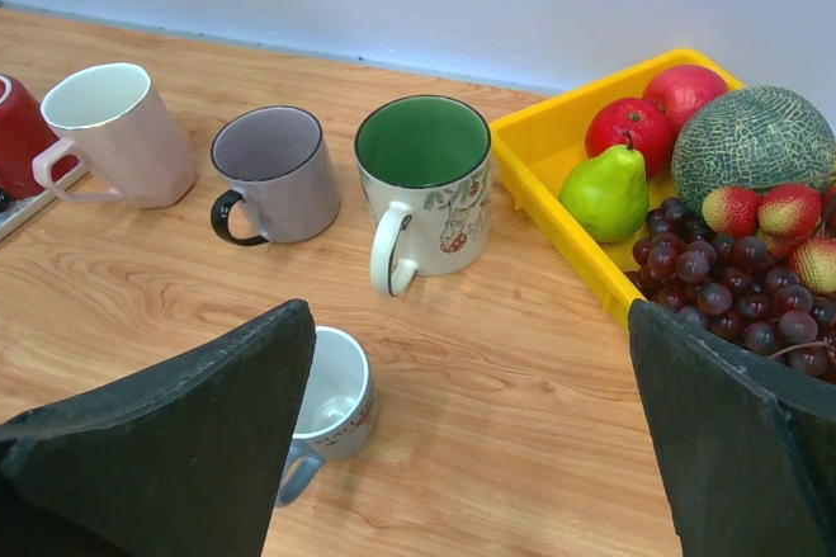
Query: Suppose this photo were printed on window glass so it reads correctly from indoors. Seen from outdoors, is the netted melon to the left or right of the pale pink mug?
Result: left
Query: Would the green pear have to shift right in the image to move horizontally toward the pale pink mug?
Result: no
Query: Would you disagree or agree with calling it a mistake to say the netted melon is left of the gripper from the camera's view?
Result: agree
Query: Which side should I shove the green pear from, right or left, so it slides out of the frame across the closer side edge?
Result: left
